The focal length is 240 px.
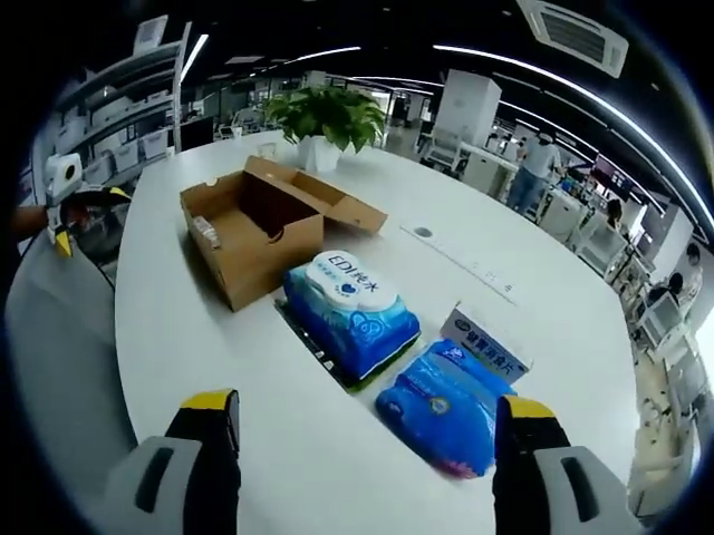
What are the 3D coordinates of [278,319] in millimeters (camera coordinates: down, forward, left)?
(40, 278, 111)

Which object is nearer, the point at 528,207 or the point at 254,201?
the point at 254,201

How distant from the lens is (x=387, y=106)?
512.0 centimetres

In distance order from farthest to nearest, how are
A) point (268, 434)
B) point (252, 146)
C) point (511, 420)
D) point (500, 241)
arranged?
point (252, 146) > point (500, 241) > point (268, 434) > point (511, 420)

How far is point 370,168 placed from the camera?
79.5cm

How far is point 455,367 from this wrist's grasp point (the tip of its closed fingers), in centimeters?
10.0

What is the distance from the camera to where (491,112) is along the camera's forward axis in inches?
155.73

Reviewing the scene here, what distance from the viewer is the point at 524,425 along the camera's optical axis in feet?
0.221

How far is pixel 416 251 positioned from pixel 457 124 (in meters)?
5.709

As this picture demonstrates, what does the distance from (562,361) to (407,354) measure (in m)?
0.291

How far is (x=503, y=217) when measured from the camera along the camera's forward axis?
0.695 m

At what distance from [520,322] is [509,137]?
7.036 m

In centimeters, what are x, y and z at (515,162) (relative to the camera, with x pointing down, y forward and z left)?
(-269.2, 380.7, -318.5)

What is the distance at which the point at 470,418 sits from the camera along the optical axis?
16.4cm

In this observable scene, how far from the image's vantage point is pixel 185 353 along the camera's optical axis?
21.3 cm

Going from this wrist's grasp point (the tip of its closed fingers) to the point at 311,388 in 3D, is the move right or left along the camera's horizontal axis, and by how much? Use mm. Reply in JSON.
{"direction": "left", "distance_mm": 69}

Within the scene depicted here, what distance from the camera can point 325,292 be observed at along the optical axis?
0.229 m

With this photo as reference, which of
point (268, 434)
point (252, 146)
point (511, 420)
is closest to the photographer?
point (511, 420)

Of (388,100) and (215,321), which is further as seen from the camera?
(388,100)

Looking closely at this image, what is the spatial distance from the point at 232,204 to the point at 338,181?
0.325m

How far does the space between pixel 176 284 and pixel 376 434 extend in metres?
0.351

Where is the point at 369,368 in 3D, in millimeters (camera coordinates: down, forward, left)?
(80, 222, -2)

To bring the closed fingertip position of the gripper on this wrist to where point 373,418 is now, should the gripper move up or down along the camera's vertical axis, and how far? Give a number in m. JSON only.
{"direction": "down", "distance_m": 0.076}

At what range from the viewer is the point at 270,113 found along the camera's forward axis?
549 mm

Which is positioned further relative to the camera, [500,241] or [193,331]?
[500,241]

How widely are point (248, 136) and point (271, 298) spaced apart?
1589 mm

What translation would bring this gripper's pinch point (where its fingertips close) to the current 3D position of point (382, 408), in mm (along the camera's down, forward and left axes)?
(64, 83, -3)
